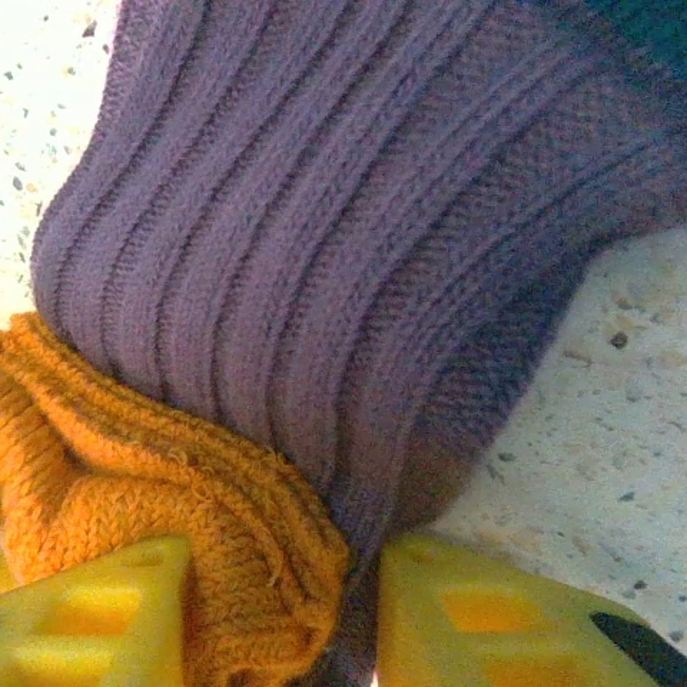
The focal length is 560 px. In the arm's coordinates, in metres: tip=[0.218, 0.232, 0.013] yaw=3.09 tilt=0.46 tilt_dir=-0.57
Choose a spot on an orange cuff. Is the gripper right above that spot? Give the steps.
Orange cuff: at (103, 468)
Where the gripper would land: (288, 557)
Offset right in the image ≈ -0.026 m
Offset up in the image ≈ 0.017 m
Image right, in the arm's axes = (cos(yaw), sin(yaw)) = (cos(3.09), sin(3.09)) = (-0.999, 0.052)
Image up, in the arm's axes = (-sin(yaw), cos(yaw)) = (-0.052, -0.999)
Move = offset right * image right + offset up * image up = -0.026 * (-0.999, 0.052) + 0.017 * (-0.052, -0.999) = (0.025, -0.018) m
Target = tip + move = (0.218, 0.232) + (0.025, -0.018) = (0.243, 0.214) m
Length of the move = sqrt(0.025^2 + (-0.018)^2) = 0.031 m
Lined up (within 0.02 m)? 0.031 >= 0.02, so no
